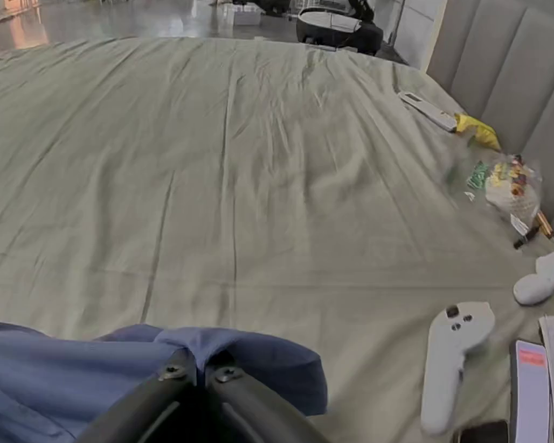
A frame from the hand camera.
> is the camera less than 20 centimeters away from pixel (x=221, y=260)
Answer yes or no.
no
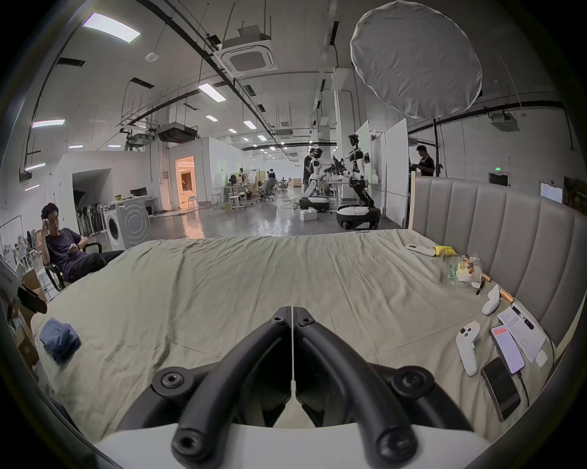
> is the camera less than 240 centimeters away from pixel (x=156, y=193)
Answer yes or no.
no
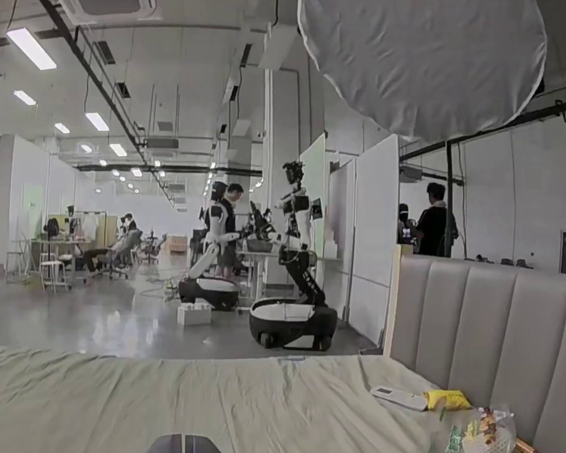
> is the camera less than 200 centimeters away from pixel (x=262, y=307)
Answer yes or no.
no
